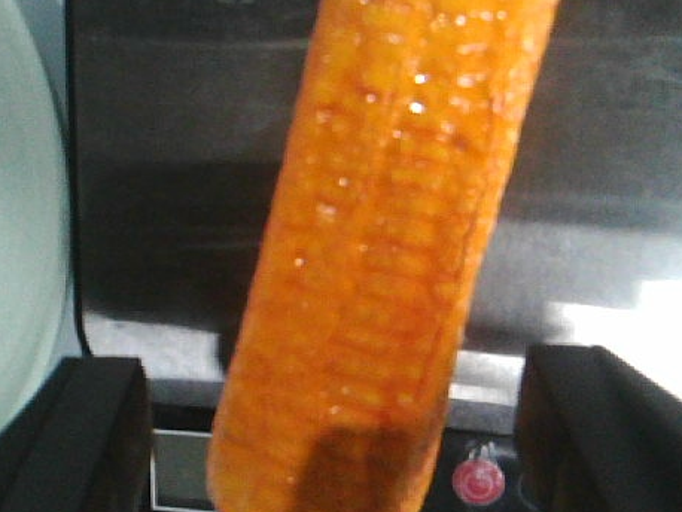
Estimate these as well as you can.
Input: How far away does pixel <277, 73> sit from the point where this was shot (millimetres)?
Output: Maybe 143 mm.
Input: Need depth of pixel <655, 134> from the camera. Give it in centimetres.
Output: Around 13.9 cm.
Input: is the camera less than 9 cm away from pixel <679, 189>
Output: no
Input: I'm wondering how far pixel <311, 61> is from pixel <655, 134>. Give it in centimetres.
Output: Best guess: 6.9 cm.
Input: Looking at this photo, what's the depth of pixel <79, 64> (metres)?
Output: Pixel <79, 64> sits about 0.145 m away.
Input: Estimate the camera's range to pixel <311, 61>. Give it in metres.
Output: Its depth is about 0.113 m.
